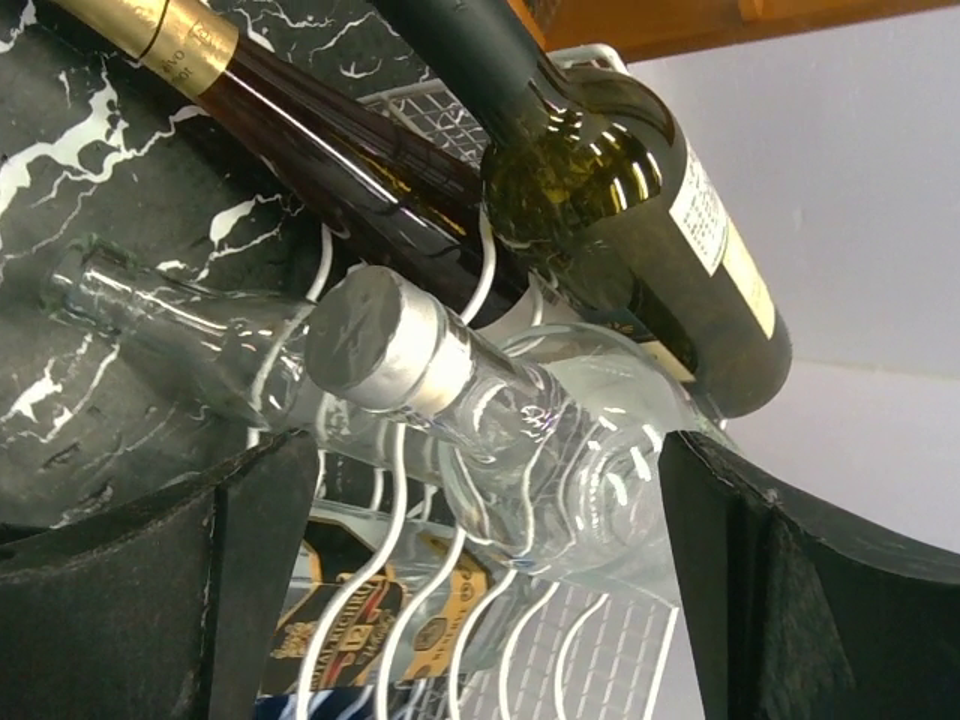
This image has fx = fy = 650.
To line the gripper up with the rack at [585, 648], it needs to move 1.6 inches right.
Only counting the approach direction, the rack is forward of the fingertip plane by 0.9 inches.
